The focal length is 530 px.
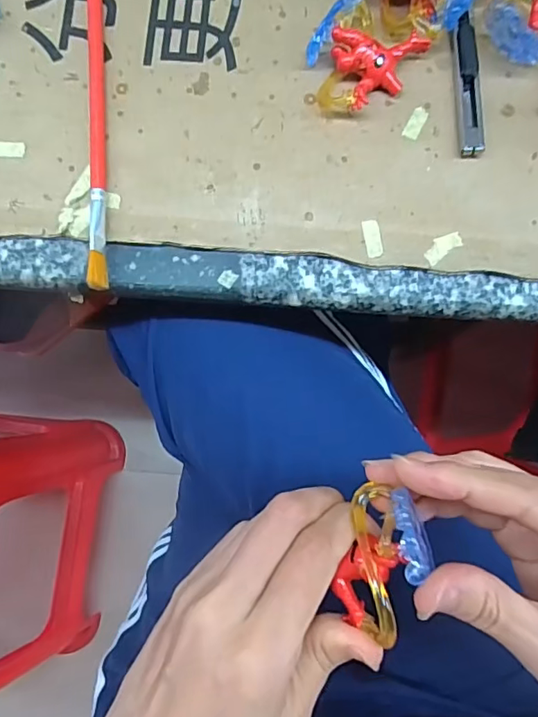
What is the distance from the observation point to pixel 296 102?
280 millimetres

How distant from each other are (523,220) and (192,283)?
168 mm

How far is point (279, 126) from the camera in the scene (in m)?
0.28

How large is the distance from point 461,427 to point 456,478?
25.66 inches

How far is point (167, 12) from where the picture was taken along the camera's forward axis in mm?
290

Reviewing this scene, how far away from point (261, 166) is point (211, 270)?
5.9cm

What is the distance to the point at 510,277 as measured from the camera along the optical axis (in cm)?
26.9

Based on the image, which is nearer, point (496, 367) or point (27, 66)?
point (27, 66)

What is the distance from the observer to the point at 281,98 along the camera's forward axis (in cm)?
28.0

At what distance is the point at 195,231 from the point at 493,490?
18.2 centimetres

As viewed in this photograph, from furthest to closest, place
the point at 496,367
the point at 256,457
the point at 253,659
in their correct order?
1. the point at 496,367
2. the point at 256,457
3. the point at 253,659

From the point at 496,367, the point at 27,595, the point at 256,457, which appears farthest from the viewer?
the point at 27,595

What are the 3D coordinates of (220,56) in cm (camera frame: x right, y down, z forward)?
(-2.6, -16.0, 28.5)

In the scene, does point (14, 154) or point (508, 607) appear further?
point (14, 154)

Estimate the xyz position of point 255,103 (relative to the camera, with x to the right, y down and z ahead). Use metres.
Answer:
(-0.007, -0.132, 0.280)

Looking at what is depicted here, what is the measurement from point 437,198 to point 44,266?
20.5 centimetres

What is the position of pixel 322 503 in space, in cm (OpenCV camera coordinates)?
(2.1, 5.6, 20.6)

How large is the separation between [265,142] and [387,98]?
6.6 cm

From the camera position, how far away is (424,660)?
0.33m

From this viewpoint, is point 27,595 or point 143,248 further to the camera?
point 27,595

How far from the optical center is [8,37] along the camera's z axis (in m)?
0.29

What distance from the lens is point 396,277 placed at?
272 mm

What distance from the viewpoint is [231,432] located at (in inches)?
12.38
